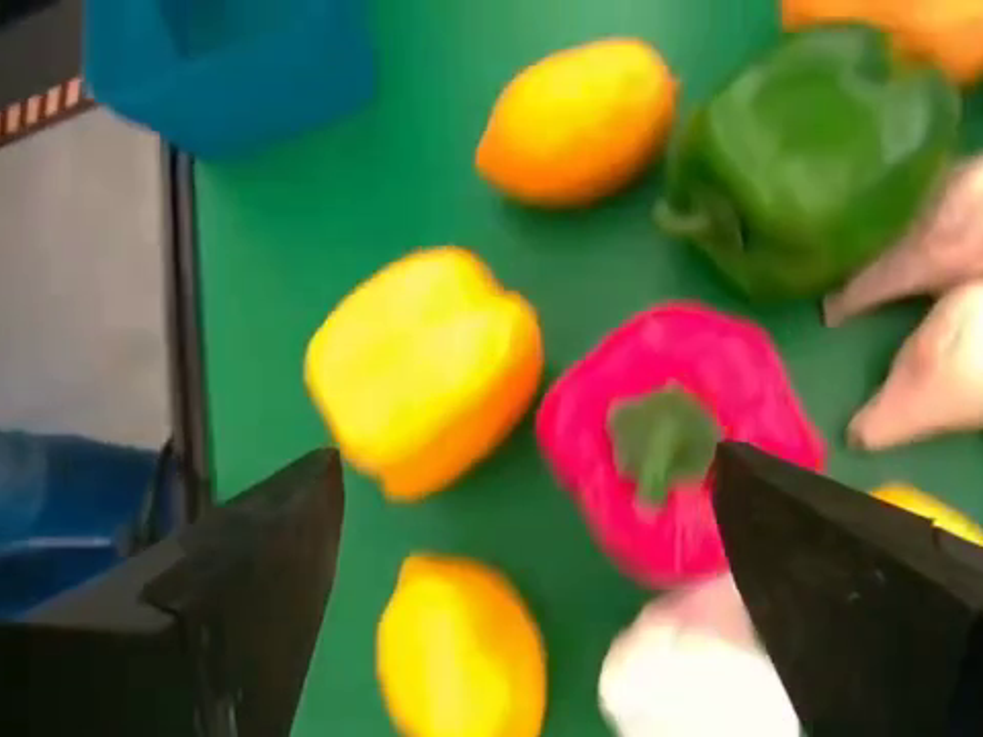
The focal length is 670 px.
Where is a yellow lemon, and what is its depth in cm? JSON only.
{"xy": [459, 654], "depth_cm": 20.2}
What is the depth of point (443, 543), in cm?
26.0
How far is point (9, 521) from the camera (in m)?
0.711
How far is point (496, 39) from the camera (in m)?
0.317
